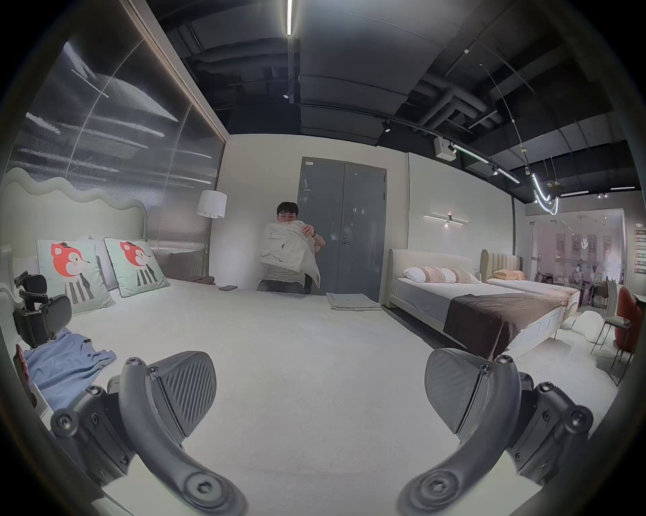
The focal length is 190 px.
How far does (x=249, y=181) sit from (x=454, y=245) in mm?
3791

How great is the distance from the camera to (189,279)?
1942 millimetres

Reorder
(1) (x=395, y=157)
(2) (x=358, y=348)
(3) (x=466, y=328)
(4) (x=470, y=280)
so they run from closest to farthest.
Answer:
(2) (x=358, y=348) < (3) (x=466, y=328) < (4) (x=470, y=280) < (1) (x=395, y=157)

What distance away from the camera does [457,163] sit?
10.193 ft

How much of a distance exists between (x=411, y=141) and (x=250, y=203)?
10.311 feet

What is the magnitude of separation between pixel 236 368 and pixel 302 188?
276.4 centimetres

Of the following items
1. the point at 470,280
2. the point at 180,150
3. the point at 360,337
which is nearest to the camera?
the point at 360,337

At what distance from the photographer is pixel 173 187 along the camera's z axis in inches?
63.58

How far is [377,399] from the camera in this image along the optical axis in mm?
343

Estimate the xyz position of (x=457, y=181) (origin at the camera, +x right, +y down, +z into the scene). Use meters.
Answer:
(2.735, -1.585, 3.076)

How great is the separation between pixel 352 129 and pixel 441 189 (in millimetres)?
2009

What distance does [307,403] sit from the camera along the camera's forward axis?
32.7 cm

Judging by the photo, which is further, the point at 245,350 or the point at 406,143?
the point at 406,143

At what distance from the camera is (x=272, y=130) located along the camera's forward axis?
2702mm

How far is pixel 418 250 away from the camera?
9.912 feet

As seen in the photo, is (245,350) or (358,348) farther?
(358,348)

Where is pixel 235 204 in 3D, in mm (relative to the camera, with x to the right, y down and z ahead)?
(-1359, -846, 2680)

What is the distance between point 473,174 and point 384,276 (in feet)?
10.684

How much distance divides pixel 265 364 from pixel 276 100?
12.740 feet

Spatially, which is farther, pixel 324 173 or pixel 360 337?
pixel 324 173

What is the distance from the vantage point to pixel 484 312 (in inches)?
41.91

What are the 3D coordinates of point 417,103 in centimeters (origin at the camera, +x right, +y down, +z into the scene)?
(168.3, -278.2, 240.2)

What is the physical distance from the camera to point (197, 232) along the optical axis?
7.499ft
